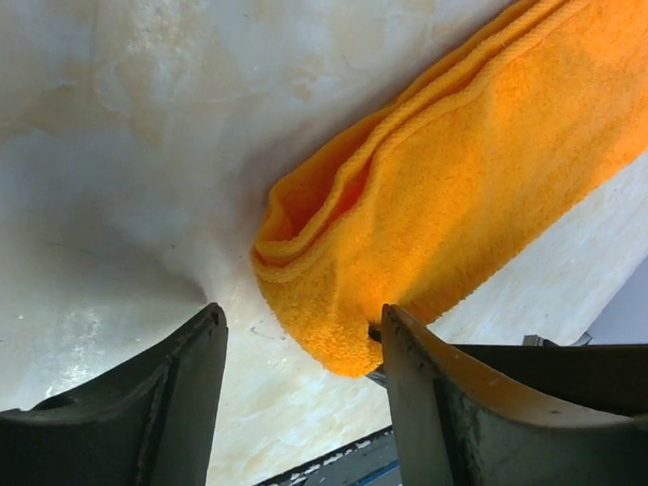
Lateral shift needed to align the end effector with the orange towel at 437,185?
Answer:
The side-to-side move that centers the gripper on the orange towel at 437,185 is 1.9 inches to the right.
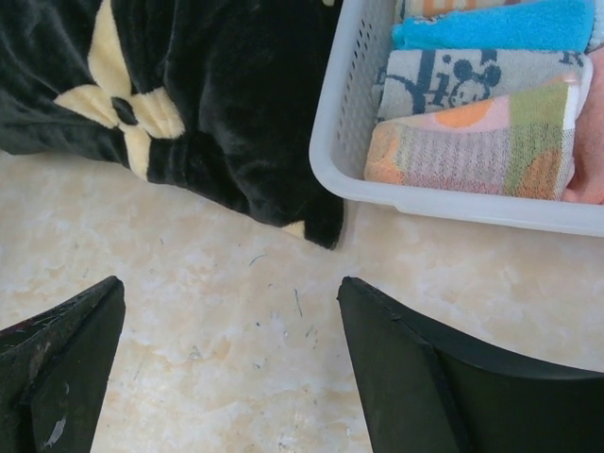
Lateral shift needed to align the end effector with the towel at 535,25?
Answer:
The side-to-side move that centers the gripper on the towel at 535,25 is 8.6 inches to the right.
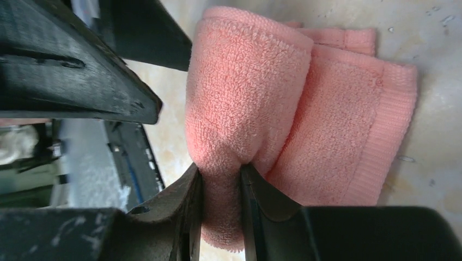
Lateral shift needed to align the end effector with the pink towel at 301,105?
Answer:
The side-to-side move that centers the gripper on the pink towel at 301,105 is 1.6 inches to the right.
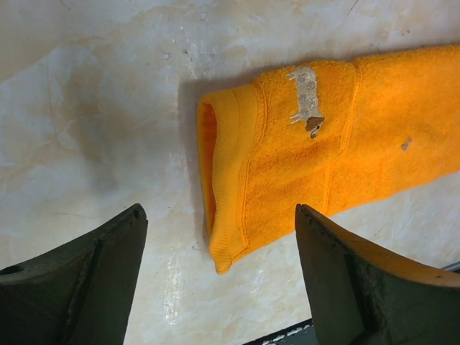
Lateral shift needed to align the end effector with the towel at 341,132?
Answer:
The side-to-side move that centers the gripper on the towel at 341,132 is 3.1 inches to the right.
